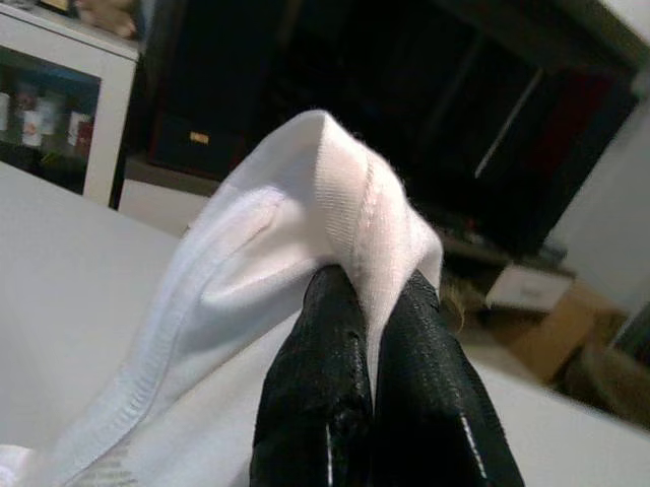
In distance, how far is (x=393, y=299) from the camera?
2.69 inches

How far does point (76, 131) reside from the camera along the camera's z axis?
107.9 cm

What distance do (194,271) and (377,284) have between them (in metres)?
0.062

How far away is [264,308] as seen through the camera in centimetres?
10.5

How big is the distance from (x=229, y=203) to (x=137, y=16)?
141.9cm

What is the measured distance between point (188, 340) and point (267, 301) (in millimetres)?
28

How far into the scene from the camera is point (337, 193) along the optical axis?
76mm

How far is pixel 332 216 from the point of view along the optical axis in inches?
3.02

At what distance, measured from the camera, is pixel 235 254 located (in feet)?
0.359

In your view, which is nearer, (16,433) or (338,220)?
(338,220)

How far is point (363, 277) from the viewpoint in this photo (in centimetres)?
7.1

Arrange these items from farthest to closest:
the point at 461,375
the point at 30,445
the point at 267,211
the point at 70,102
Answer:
the point at 70,102
the point at 30,445
the point at 267,211
the point at 461,375

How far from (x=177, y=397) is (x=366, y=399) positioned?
0.080 meters

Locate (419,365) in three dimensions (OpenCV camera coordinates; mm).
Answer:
(14, 19, 61)

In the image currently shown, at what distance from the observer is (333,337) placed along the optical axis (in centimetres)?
6.3

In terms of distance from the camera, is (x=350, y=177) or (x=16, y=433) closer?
(x=350, y=177)

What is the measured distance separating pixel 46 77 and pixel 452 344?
120.8cm

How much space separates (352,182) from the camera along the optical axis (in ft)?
0.246

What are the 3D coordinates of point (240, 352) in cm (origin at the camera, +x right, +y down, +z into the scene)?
(-2.3, 3.1, 11.2)

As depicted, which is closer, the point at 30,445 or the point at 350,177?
the point at 350,177

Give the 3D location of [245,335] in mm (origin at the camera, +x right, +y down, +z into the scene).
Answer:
(-21, 26, 109)

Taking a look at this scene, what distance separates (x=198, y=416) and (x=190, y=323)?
2.7cm

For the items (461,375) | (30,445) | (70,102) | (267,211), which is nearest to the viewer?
(461,375)
